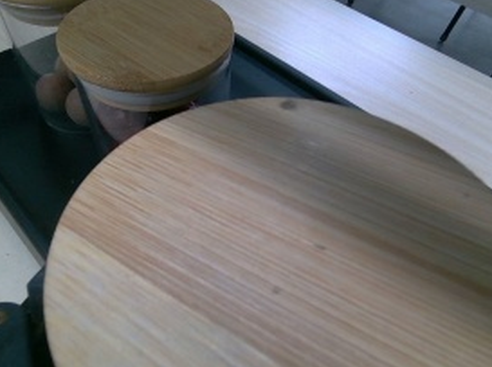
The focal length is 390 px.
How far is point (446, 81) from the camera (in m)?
0.307
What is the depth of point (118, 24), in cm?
15.3
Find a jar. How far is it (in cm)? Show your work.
Position in the image: (145, 44)
Endpoints: (78, 83), (230, 18)
Span in pixels = sqrt((230 - 78)^2 + (83 - 18)^2) = 165 px
Physical span ≈ 6.5 cm
Depth = focal length * physical span / span in pixels = 390 * 6.5 / 165 = 15.4 cm
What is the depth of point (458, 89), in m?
0.303
